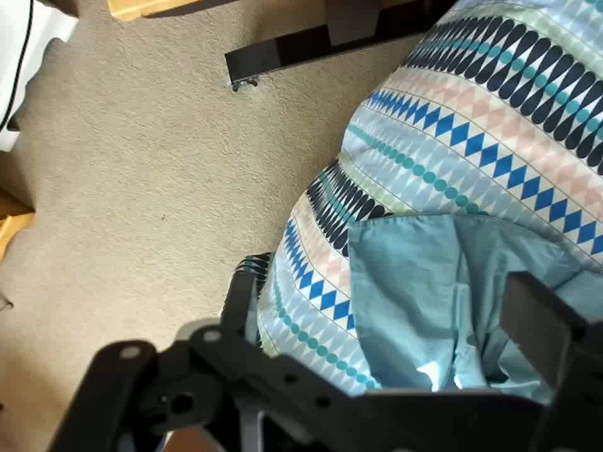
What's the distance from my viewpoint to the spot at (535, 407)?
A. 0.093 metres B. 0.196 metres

A.

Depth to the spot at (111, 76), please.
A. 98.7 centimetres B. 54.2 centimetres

A.

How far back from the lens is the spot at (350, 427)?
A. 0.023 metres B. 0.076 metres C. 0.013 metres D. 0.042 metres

B.

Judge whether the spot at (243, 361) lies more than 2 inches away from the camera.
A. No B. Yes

B.

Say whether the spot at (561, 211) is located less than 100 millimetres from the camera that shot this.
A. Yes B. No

B.

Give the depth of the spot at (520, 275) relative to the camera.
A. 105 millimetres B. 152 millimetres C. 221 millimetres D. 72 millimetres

B.

